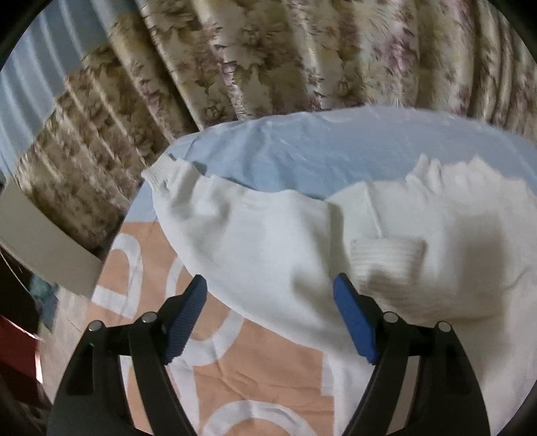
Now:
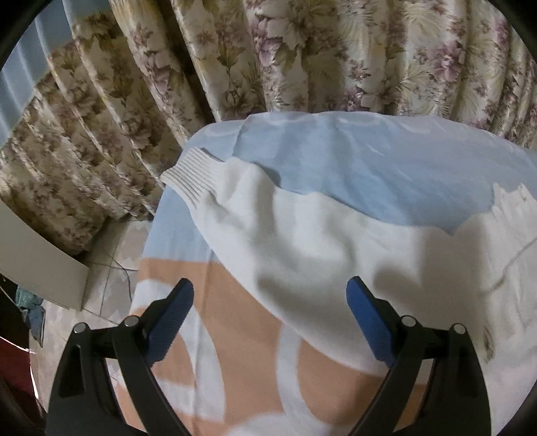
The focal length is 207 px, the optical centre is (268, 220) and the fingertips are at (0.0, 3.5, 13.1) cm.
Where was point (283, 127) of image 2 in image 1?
[220, 135]
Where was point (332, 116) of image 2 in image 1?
[263, 121]
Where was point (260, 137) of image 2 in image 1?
[205, 143]
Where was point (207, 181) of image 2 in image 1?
[165, 175]
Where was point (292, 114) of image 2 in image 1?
[234, 123]
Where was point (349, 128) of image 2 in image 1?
[271, 128]
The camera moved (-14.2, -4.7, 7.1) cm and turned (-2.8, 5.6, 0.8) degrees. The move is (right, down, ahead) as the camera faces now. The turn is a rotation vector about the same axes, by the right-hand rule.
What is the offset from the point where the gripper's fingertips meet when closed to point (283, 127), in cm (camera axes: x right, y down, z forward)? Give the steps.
In image 1: (220, 135)
Lens distortion: too large to triangulate
Depth by eye ≈ 26.0 cm
Right of the camera ≈ 2.0 cm
Down from the camera ≈ -12.5 cm
Offset = (right, down, depth) - fingertips = (2.0, -12.5, 26.0) - (0.0, 3.5, 13.1) = (2.0, -16.0, 12.9) cm
Between the fingers? no
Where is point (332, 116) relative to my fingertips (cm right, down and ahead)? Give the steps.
In image 1: (263, 121)
Lens distortion: too large to triangulate
Depth by eye ≈ 26.5 cm
Right of the camera ≈ 9.3 cm
Down from the camera ≈ -15.1 cm
Offset = (right, down, depth) - fingertips = (9.3, -15.1, 26.5) - (0.0, 3.5, 13.1) = (9.3, -18.6, 13.4) cm
Between the fingers? no
